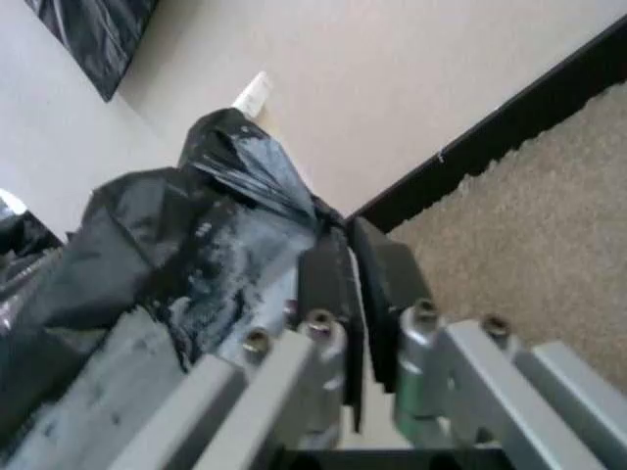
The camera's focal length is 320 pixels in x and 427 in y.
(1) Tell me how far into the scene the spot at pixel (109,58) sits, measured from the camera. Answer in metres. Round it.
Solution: The distance between the lens and the spot at pixel (109,58) is 0.46 metres.
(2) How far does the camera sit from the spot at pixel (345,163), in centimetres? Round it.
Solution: Looking through the camera, the spot at pixel (345,163) is about 49 centimetres away.
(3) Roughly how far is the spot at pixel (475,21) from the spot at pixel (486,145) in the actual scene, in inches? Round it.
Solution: The distance from the spot at pixel (475,21) to the spot at pixel (486,145) is 5 inches.
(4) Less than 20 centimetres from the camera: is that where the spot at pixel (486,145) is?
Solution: no
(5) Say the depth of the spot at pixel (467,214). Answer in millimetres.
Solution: In this image, the depth of the spot at pixel (467,214) is roughly 419 millimetres.
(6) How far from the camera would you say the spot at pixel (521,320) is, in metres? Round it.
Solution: From the viewpoint of this photo, the spot at pixel (521,320) is 0.30 metres away.
